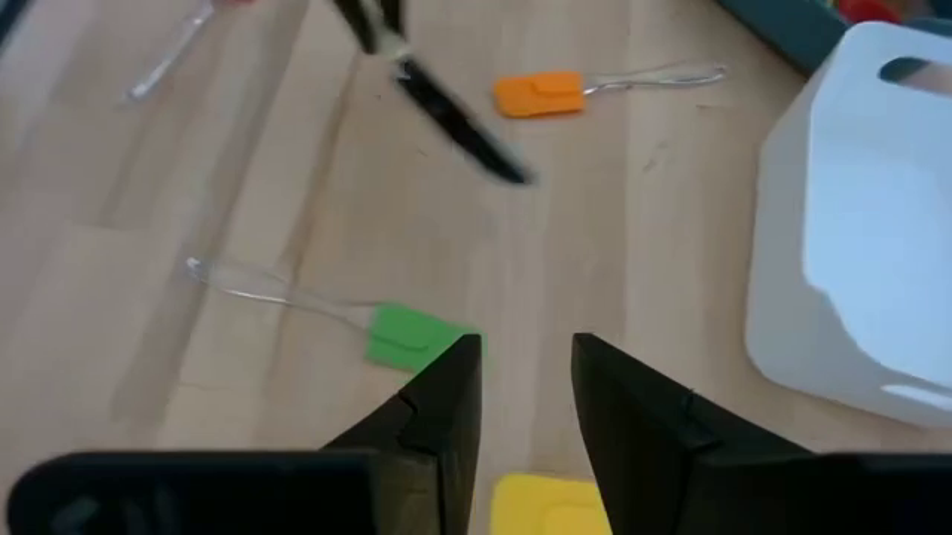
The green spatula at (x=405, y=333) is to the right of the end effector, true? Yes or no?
No
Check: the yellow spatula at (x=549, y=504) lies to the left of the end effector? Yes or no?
No
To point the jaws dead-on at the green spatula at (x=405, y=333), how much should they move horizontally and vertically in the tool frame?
Left by 2.0 in / down by 2.7 in
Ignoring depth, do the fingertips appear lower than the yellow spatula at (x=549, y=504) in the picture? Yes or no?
No
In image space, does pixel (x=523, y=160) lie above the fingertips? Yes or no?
Yes
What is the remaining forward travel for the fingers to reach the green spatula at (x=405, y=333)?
5.3 in
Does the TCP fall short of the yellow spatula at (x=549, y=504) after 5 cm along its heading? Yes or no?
Yes
